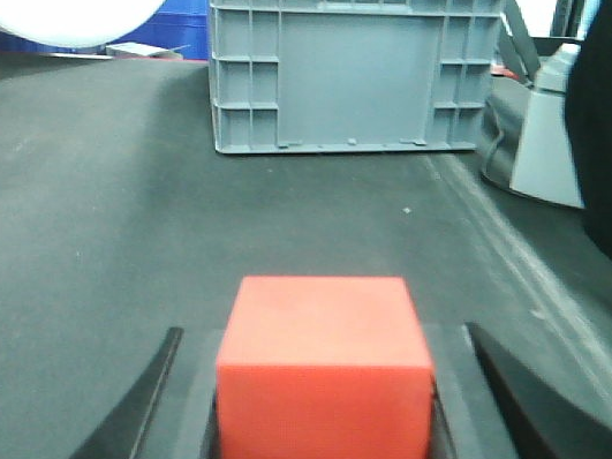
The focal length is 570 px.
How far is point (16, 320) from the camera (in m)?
0.473
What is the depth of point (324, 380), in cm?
8.6
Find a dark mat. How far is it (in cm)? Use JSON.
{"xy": [87, 216], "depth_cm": 64.5}
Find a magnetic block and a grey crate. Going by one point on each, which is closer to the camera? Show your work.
Magnetic block: pixel (324, 393), depth ≈ 8.7 cm
Grey crate: pixel (350, 54), depth ≈ 79.9 cm
Depths: 8.7 < 79.9
Answer: magnetic block
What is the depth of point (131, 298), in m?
0.512
